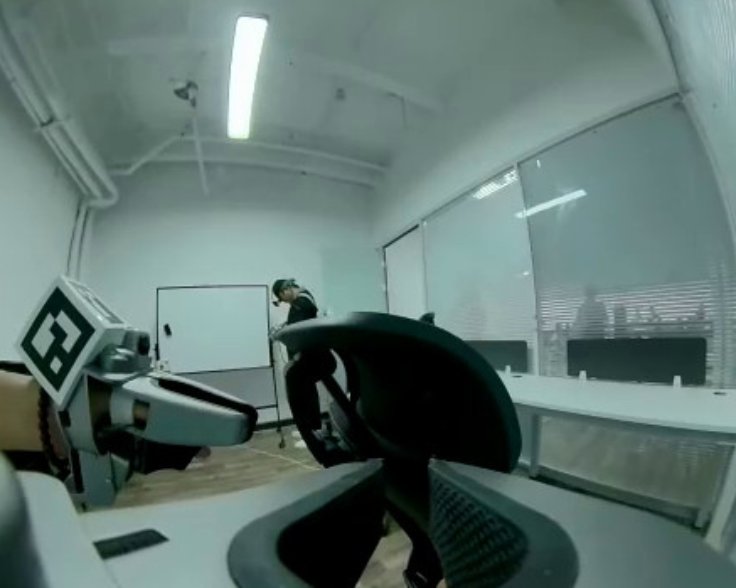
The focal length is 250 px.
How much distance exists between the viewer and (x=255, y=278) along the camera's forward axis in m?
3.163

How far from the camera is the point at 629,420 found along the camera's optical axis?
557 millimetres

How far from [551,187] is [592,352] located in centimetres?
115.9

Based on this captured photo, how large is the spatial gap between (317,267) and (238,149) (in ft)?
6.185

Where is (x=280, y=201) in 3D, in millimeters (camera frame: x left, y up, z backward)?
(1210, 1285, -3454)

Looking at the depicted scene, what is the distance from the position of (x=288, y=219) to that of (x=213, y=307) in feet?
4.893

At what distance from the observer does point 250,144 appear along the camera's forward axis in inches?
113.86

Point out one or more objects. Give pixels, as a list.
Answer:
- chair [405, 381]

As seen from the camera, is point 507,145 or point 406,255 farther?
point 406,255

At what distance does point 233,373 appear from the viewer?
8.935 ft

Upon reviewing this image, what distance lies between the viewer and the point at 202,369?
2634mm

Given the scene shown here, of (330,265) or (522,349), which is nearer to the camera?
(522,349)

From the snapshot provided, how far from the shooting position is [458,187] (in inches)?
91.34

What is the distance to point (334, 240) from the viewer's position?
3616mm

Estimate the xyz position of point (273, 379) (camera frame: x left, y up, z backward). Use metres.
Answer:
(1.114, -0.964, -2.786)

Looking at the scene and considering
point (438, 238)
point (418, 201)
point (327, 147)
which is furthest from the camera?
point (327, 147)

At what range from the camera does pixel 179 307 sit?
8.839 feet

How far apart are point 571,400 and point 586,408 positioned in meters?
0.145
